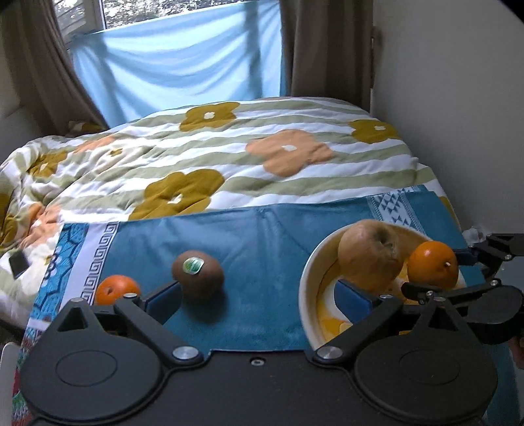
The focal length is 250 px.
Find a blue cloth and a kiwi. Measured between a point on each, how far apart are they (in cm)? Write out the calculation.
Blue cloth: at (217, 53), depth ≈ 116.8 cm
Kiwi: at (199, 272), depth ≈ 24.3 cm
Gap in the image plane ≈ 108.8 cm
Depth gap = 116.8 − 24.3 = 92.5 cm
Straight-line distance = √(gap in the image plane² + depth gap²) = √(108.8² + 92.5²) = 142.8 cm
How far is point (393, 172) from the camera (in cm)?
67.2
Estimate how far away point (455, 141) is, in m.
0.658
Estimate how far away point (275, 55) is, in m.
1.217
